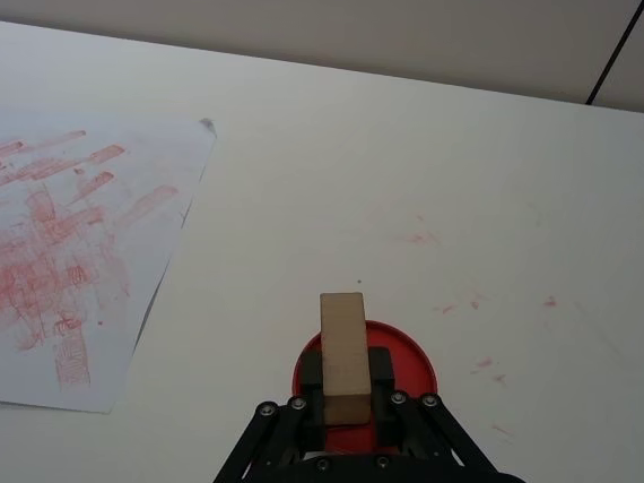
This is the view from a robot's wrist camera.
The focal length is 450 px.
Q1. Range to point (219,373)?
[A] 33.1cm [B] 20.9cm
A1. B

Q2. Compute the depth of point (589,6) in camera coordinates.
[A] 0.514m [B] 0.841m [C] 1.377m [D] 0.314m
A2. D

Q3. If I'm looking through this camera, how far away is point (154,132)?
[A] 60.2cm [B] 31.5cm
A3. B

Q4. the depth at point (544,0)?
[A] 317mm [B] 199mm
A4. A

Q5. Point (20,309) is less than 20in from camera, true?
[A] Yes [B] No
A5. A

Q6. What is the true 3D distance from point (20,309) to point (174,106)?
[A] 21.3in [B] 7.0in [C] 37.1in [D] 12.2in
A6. B

